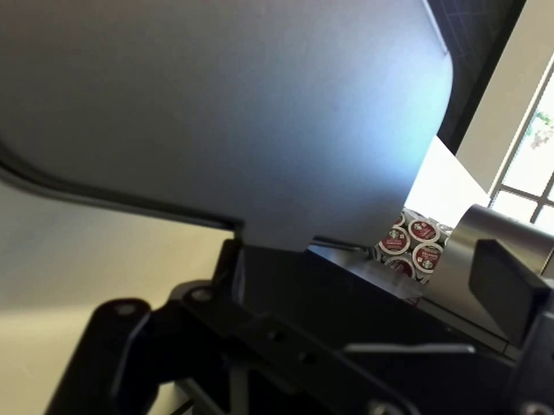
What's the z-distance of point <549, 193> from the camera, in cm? Roughly 344.2 cm.
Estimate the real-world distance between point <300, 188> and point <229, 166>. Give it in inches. Close to 1.6 in.
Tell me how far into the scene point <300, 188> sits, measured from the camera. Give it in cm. Its depth is about 15.5 cm.
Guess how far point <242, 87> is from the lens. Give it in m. 0.114 m from the camera.
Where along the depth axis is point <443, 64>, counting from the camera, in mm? Approximately 215 mm.
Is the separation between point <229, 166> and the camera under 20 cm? yep
